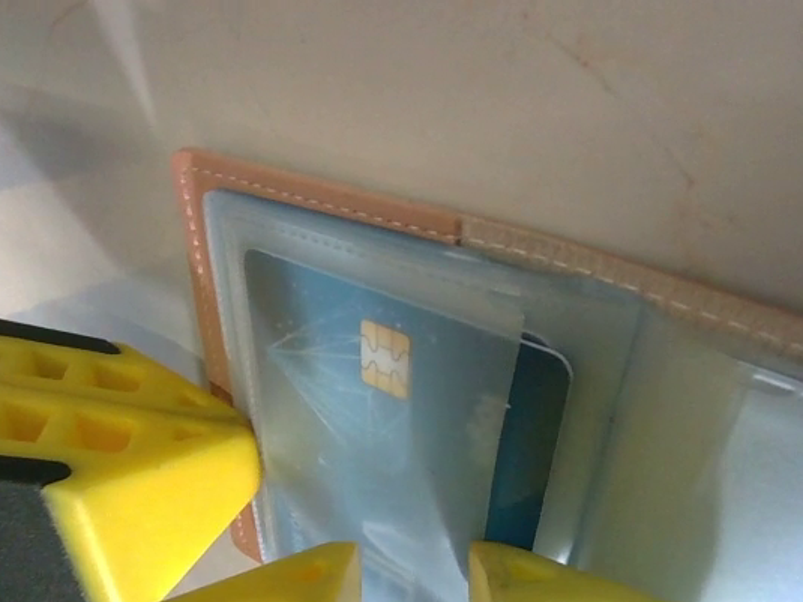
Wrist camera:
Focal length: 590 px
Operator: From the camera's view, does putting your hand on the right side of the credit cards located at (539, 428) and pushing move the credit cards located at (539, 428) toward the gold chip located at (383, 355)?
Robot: yes
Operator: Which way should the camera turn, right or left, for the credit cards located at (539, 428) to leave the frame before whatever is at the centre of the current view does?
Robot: left
